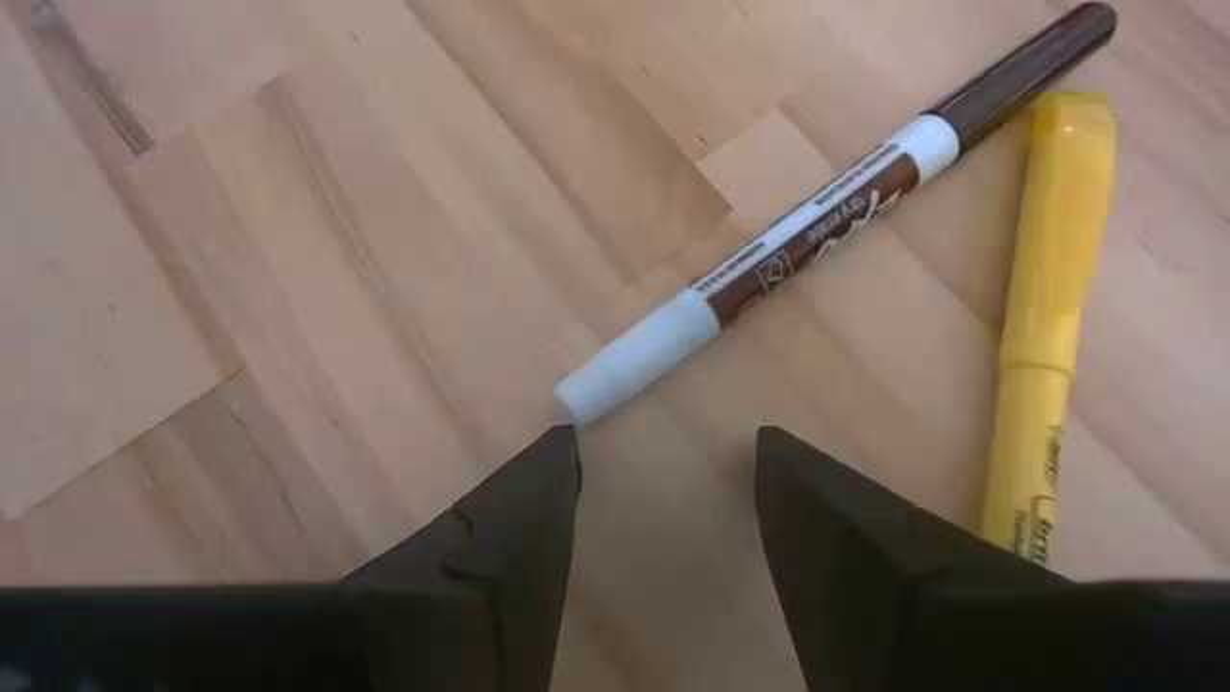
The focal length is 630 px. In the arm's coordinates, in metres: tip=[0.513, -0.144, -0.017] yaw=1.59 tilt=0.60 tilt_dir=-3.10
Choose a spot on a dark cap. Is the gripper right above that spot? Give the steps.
Dark cap: at (975, 108)
Spot straight below the gripper: (670, 455)
Error right in the image ≈ 0.050 m
Error up in the image ≈ 0.055 m
Image right, in the arm's axes = (cos(yaw), sin(yaw)) = (cos(1.59), sin(1.59)) = (-0.019, 1.000)
Image up, in the arm's axes = (-sin(yaw), cos(yaw)) = (-1.000, -0.019)
Move = error right × image right + error up × image up = 0.050 × (-0.019, 1.000) + 0.055 × (-1.000, -0.019) = (-0.056, 0.049) m
Target = tip + move = (0.513, -0.144) + (-0.056, 0.049) = (0.457, -0.095) m
Distance to move = √((-0.056)² + 0.049²) = 0.074 m
Lined up (within 0.02 m)? 0.074 ≥ 0.02, so no
